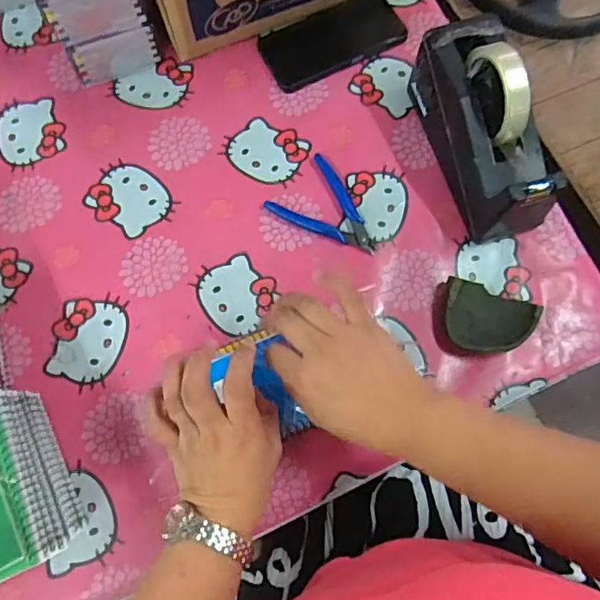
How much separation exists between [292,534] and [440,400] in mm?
304

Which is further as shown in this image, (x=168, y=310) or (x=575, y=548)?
(x=168, y=310)

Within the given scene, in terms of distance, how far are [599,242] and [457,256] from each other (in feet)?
1.748

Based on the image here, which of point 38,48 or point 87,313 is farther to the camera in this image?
point 38,48

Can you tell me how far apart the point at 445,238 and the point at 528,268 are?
0.089 meters

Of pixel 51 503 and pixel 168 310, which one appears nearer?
pixel 51 503

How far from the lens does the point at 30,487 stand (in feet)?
1.310

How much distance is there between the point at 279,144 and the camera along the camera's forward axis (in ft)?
1.898

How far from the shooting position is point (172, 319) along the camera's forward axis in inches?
20.57

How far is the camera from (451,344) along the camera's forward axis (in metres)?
0.520

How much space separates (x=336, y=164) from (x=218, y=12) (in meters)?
0.204

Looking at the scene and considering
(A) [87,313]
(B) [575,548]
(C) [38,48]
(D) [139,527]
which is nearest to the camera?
(B) [575,548]

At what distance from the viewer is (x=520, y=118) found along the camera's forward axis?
47.3 centimetres

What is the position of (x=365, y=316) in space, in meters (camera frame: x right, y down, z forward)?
(0.048, 0.012, 0.389)

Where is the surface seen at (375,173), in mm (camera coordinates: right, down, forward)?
(82, -137, 571)

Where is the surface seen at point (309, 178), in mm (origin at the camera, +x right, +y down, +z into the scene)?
(11, -131, 567)

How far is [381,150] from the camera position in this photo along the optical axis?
22.61 inches

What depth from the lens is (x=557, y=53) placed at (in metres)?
1.004

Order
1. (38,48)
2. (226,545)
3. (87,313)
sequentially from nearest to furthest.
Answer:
1. (226,545)
2. (87,313)
3. (38,48)

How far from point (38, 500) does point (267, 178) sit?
0.368m

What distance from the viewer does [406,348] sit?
0.518m

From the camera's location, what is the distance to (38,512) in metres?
0.396

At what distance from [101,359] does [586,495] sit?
16.30 inches
